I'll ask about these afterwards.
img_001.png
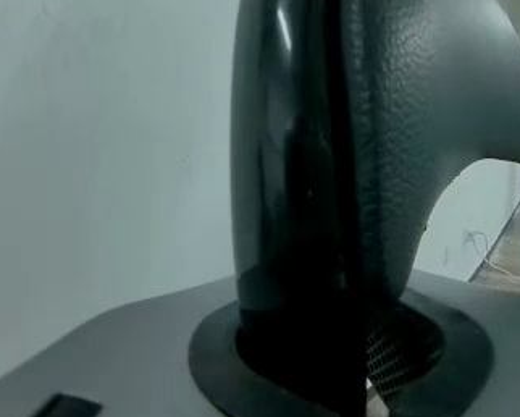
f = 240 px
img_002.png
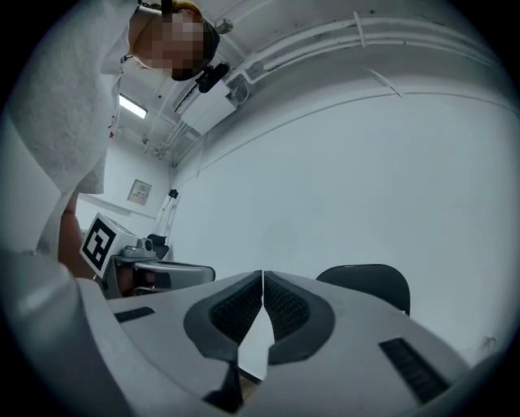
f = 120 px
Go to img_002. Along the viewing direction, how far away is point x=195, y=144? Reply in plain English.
About 2150 millimetres from the camera.
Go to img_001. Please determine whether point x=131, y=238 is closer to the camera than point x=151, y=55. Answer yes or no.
No.
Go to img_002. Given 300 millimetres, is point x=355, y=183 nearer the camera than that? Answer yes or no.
No.
